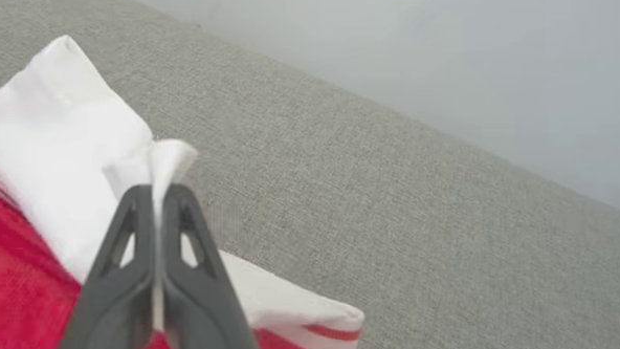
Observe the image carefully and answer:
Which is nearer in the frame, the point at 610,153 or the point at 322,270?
the point at 322,270

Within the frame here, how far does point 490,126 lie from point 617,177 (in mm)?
102

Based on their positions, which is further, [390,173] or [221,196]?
[390,173]

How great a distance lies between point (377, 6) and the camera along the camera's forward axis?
0.462 m

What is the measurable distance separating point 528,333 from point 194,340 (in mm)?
200

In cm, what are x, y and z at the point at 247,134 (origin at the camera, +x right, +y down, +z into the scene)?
(-3.1, -2.0, 26.4)

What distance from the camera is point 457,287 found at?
0.241m

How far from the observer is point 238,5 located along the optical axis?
1.631 ft

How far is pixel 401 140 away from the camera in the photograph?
317 millimetres

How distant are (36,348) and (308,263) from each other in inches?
4.30

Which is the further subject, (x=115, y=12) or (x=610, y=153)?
(x=610, y=153)

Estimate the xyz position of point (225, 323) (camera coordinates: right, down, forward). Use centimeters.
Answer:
(-1.1, 2.0, 7.1)

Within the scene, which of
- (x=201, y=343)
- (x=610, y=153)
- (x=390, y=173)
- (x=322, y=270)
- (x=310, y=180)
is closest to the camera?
(x=201, y=343)

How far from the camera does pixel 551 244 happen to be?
0.958 ft

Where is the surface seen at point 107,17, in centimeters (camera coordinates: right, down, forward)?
(-12.9, -10.3, 31.2)

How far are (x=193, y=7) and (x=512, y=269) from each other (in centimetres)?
38.7

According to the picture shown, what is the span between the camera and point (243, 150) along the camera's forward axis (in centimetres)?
25.3

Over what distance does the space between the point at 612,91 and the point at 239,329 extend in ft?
1.488

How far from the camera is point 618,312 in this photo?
0.271 m

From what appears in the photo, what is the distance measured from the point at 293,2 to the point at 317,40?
0.042m

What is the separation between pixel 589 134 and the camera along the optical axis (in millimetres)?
475

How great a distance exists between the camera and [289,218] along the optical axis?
23.1 cm

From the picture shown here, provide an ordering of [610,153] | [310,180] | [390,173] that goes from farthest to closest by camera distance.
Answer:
[610,153] > [390,173] > [310,180]
